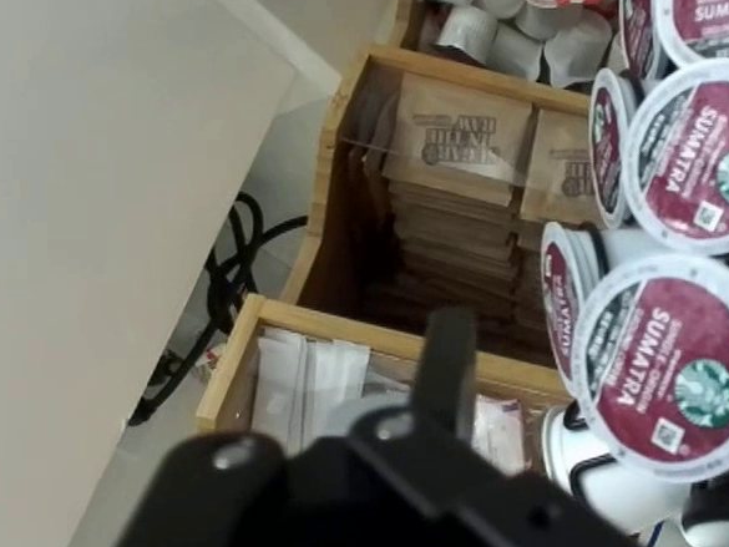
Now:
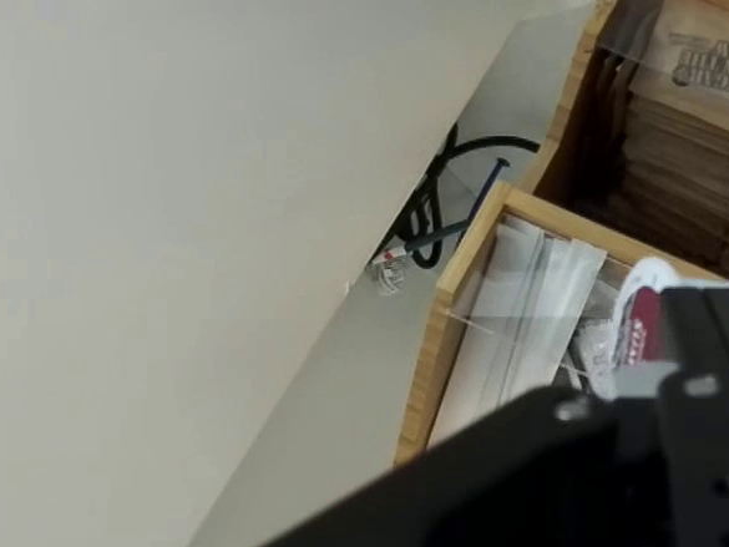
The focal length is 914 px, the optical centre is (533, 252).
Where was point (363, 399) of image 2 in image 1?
hidden
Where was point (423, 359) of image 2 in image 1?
hidden
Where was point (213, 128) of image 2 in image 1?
out of view
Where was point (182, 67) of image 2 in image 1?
out of view
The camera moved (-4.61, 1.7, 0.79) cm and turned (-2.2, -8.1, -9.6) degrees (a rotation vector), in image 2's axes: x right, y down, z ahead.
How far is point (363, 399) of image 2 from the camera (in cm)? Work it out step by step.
Match in image 1: hidden, so can't triangulate
Depth by eye ≈ 88.4 cm
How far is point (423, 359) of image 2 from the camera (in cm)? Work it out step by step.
Match in image 1: hidden, so can't triangulate
Depth by eye ≈ 37.0 cm
